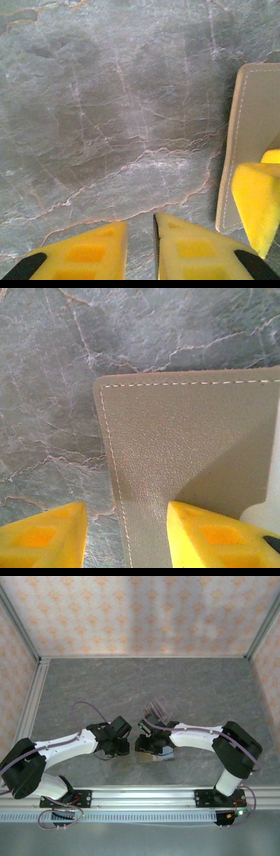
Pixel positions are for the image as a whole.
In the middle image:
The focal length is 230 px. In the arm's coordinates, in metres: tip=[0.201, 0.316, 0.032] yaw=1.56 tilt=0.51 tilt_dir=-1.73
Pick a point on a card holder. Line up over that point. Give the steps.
Card holder: at (188, 439)
Spot straight below the gripper: (140, 493)
Gap right in the image ≈ 0.019 m
Gap up in the image ≈ 0.031 m
Image right, in the arm's axes = (cos(yaw), sin(yaw)) = (cos(1.56), sin(1.56)) = (0.011, 1.000)
Image up, in the arm's axes = (-sin(yaw), cos(yaw)) = (-1.000, 0.011)
Move = gap right × image right + gap up × image up = 0.019 × (0.011, 1.000) + 0.031 × (-1.000, 0.011) = (-0.031, 0.019) m
Goal = tip + move = (0.201, 0.316) + (-0.031, 0.019) = (0.170, 0.335) m
Length of the move = √((-0.031)² + 0.019²) = 0.036 m
Lined up before moving (within 0.02 m)? 0.036 ≥ 0.02, so no
